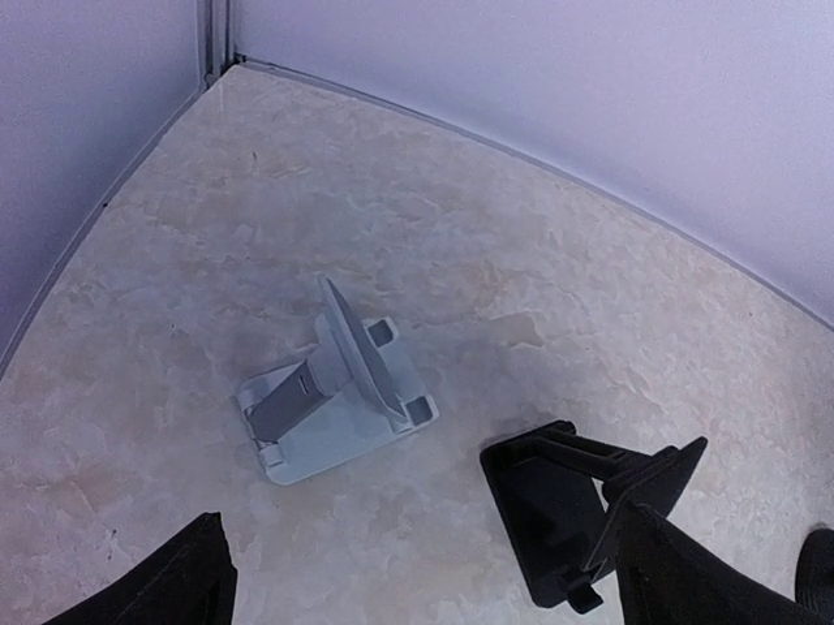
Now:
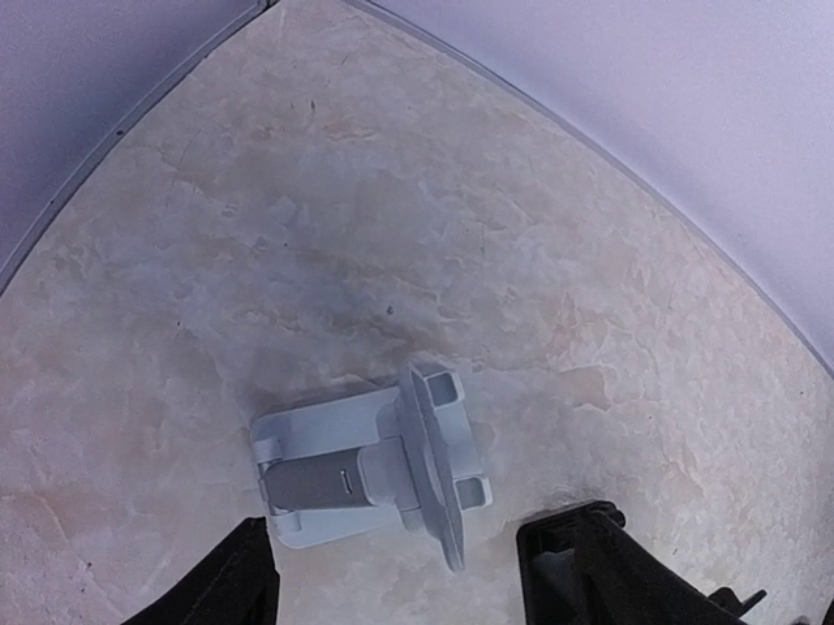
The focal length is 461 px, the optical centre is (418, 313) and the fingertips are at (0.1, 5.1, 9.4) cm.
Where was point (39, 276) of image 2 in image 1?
[58, 310]
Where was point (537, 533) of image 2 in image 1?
[497, 453]
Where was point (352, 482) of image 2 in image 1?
[307, 382]
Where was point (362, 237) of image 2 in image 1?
[307, 243]
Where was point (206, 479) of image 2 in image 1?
[207, 441]
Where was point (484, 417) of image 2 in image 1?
[428, 362]
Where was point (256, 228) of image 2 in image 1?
[223, 249]
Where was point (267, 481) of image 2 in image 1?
[252, 421]
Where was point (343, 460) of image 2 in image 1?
[298, 370]
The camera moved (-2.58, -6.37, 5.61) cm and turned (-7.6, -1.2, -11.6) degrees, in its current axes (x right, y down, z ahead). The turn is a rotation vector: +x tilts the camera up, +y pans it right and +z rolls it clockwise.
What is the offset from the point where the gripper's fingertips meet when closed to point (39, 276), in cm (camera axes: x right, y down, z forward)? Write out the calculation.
Same point in image 1: (58, 310)
Lens distortion: too large to triangulate
Depth by eye ≈ 19.1 cm
Right of the camera ≈ -20.6 cm
Down from the camera ≈ -2.0 cm
Offset = (right, down, depth) − fingertips = (-20.6, -2.0, 19.1) − (0.1, 5.1, 9.4) = (-20.7, -7.1, 9.7) cm
Between the fingers? no
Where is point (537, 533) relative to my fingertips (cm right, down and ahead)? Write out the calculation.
Same point in image 1: (497, 453)
Lens distortion: too large to triangulate
Depth by eye ≈ 23.3 cm
Right of the camera ≈ 6.7 cm
Down from the camera ≈ 12.4 cm
Offset = (right, down, depth) − fingertips = (6.7, 12.4, 23.3) − (0.1, 5.1, 9.4) = (6.6, 7.3, 13.9) cm
Between the fingers? no
